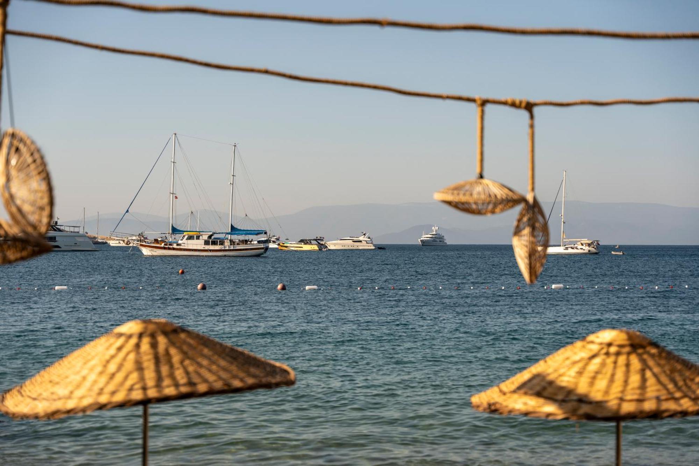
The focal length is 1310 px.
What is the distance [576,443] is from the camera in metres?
25.7

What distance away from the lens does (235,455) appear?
951 inches

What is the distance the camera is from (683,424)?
27953 millimetres

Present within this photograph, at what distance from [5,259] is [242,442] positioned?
18.2 metres

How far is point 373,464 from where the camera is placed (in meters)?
23.3

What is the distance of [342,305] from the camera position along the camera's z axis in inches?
3118

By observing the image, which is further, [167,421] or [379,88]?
[167,421]

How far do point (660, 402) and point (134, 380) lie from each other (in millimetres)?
4067

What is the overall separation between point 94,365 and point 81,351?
747 millimetres

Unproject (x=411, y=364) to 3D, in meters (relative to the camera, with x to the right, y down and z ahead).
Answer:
(1.93, 4.10, 40.69)

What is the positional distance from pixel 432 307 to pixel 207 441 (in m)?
51.7

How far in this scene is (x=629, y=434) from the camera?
87.9 ft

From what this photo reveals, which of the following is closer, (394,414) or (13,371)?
(394,414)

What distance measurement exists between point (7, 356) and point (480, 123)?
116ft

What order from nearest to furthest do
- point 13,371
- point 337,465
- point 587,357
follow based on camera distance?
point 587,357
point 337,465
point 13,371

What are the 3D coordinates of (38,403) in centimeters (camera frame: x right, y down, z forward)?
(-244, 134, 1027)

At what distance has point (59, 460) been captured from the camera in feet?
77.4

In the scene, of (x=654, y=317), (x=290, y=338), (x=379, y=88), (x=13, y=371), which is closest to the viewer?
(x=379, y=88)

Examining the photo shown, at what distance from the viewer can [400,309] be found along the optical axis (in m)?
74.0

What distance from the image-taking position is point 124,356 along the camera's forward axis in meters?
10.7

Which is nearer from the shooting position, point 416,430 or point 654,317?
point 416,430

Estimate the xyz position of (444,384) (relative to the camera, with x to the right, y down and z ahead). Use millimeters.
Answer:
(2566, 4067, 35250)

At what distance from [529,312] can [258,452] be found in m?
48.7
